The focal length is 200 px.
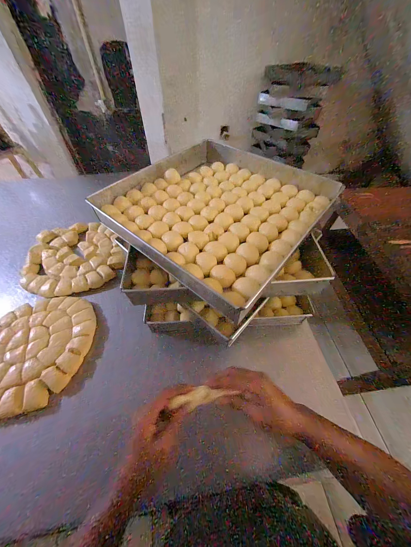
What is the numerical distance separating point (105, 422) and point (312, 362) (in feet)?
1.555

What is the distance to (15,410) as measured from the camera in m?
0.387

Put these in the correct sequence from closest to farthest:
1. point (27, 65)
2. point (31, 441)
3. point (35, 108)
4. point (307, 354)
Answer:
1. point (31, 441)
2. point (307, 354)
3. point (27, 65)
4. point (35, 108)

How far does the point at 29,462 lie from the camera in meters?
0.336

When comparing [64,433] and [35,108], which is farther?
[35,108]

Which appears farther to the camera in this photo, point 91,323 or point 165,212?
point 91,323

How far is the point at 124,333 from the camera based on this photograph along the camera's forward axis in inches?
19.99

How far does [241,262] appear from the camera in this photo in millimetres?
377

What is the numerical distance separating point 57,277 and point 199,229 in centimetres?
46.1

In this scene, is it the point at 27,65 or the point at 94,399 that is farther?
the point at 27,65

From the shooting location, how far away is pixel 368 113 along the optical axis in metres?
0.371

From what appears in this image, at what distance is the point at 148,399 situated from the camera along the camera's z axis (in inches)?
17.17

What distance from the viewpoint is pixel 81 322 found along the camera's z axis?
1.662 ft

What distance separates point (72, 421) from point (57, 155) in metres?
2.387

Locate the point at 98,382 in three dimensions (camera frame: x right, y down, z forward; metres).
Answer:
(-0.243, 0.247, 0.450)

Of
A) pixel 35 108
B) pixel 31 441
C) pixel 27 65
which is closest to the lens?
pixel 31 441

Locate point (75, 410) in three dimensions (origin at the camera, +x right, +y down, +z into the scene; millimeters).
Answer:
(-269, 284, 412)

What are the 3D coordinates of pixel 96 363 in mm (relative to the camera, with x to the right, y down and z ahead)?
(-261, 214, 473)

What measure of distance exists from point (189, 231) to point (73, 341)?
0.382 metres

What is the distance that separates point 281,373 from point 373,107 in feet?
1.960

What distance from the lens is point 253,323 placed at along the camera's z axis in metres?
0.557

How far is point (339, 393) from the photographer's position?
439 mm

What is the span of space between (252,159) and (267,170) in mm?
58
